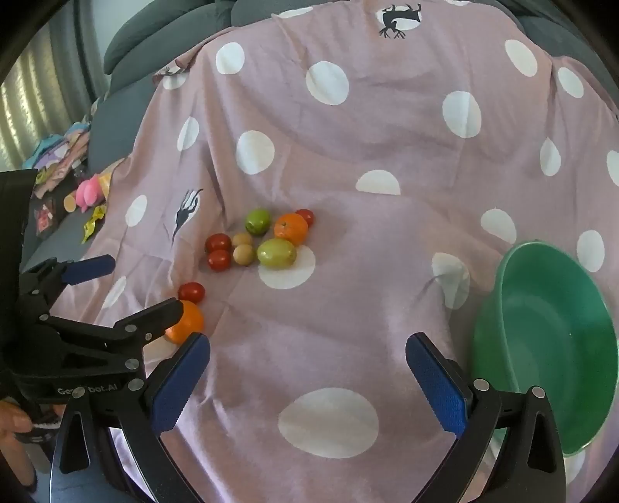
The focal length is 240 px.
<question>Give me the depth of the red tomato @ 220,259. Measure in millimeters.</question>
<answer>Approx. 273 mm.</answer>
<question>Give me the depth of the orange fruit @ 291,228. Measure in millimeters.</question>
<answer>Approx. 279 mm.</answer>
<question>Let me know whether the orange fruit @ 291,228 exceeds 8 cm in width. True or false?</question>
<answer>False.</answer>
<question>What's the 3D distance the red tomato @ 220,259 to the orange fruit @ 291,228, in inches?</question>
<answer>Approx. 3.7 in.</answer>
